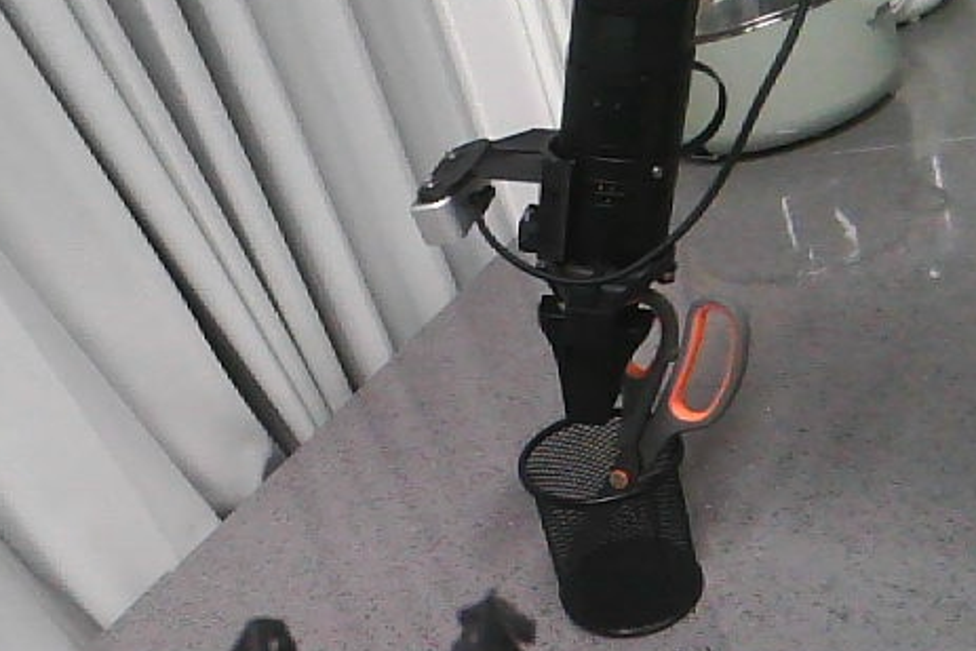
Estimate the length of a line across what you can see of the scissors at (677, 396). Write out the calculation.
Real span ≈ 5.8 cm
Endpoints: (622, 386), (727, 406)
Span in pixels = √((727 − 622)² + (406 − 386)²) = 107 px
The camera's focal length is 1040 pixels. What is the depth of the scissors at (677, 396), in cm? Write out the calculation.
Distance from the camera = focal length × real span / span in pixels = 1040 × 5.8 / 107 = 56.4 cm
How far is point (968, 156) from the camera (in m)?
0.912
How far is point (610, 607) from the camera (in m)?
0.585
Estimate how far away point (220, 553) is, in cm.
81.6
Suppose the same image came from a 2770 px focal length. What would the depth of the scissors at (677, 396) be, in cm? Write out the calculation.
Distance from the camera = focal length × real span / span in pixels = 2770 × 5.8 / 107 = 150.1 cm
